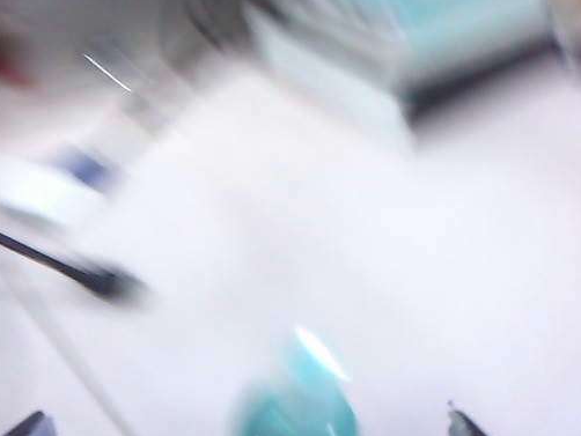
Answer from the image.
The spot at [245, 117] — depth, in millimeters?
I'd say 528mm.
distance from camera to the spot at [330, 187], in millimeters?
444mm from the camera.
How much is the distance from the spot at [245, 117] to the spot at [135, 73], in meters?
About 0.13m apart.
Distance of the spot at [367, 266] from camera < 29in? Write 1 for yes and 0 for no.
1
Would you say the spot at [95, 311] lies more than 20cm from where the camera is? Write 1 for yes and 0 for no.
1
